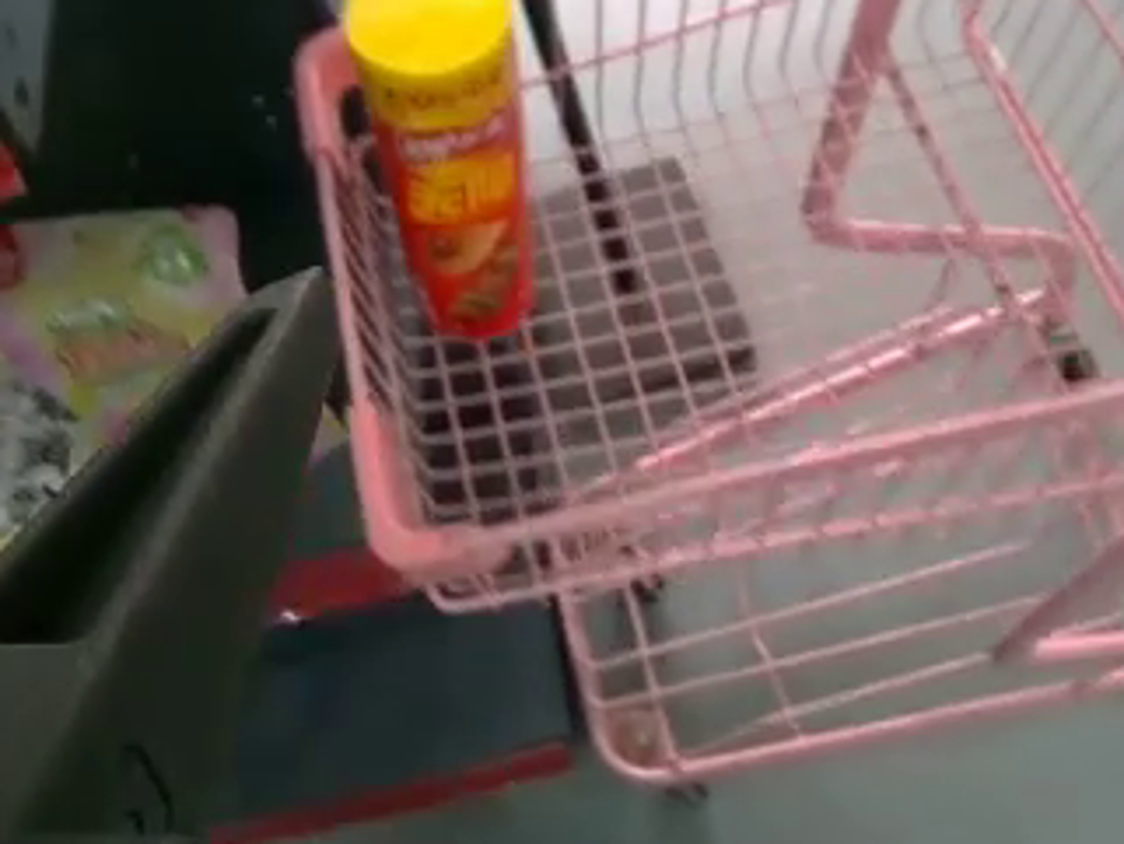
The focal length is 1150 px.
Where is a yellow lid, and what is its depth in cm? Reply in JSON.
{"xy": [428, 15], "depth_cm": 46.4}
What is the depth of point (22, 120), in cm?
34.1
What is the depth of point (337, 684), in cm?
105.6
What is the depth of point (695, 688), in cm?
104.5
